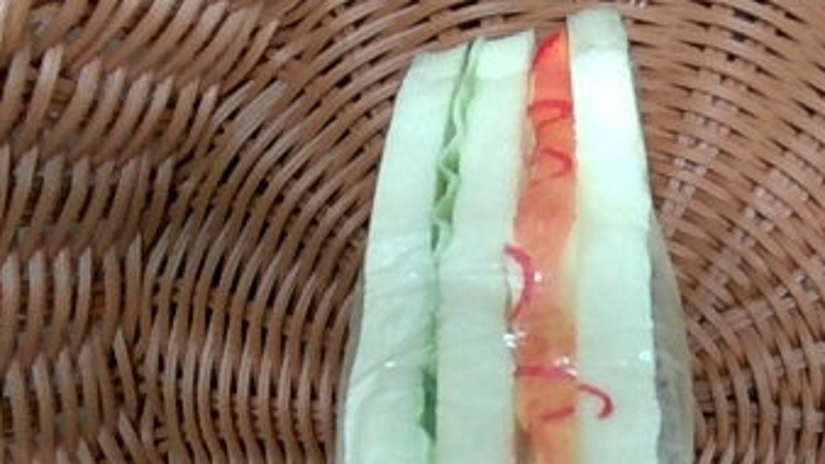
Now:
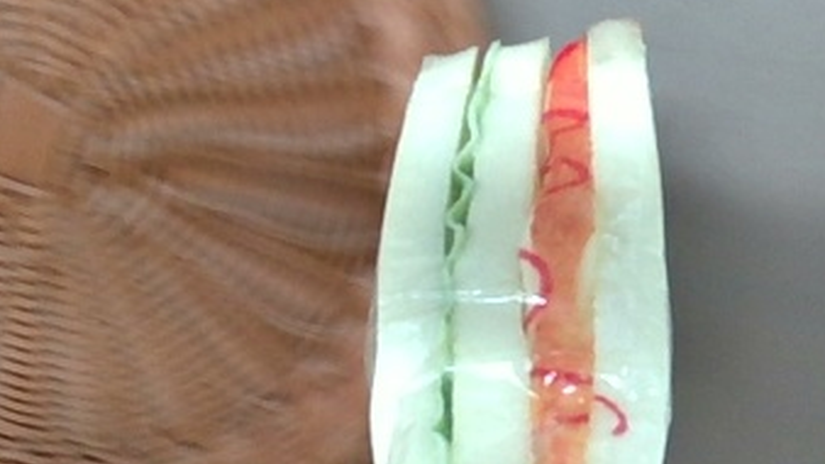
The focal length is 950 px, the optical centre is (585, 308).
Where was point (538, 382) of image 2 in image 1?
moved
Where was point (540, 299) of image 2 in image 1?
moved
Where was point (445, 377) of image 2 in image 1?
moved
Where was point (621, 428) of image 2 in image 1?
moved
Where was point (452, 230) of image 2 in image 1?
moved
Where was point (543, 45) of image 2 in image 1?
moved
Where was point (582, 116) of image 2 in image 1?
moved
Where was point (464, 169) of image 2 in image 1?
moved
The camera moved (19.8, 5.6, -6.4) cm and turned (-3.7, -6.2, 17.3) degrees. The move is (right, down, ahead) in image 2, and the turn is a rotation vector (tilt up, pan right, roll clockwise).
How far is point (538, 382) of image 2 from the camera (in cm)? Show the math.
Match in image 1: it moved, so can't triangulate
Depth ≈ 14.2 cm
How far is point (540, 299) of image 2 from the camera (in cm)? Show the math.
Match in image 1: it moved, so can't triangulate
Depth ≈ 14.8 cm
